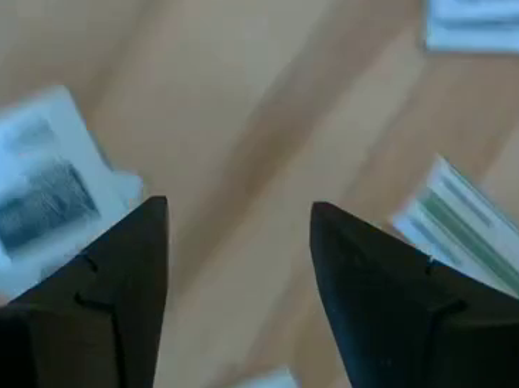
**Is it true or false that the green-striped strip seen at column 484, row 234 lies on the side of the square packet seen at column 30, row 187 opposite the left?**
true

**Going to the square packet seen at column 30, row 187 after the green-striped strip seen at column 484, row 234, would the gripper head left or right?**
left

